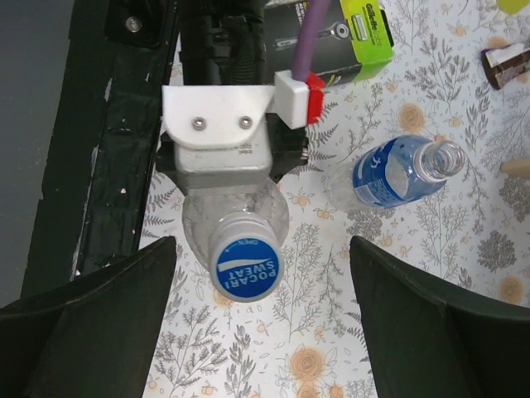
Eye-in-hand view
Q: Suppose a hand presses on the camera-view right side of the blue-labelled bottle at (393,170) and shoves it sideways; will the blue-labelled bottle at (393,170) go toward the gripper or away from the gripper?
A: toward the gripper
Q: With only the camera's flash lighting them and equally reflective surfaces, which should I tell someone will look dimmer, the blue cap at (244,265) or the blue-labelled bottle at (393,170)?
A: the blue-labelled bottle
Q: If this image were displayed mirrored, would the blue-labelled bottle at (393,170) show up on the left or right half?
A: left
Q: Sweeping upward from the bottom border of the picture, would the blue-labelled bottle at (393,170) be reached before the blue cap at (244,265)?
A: no
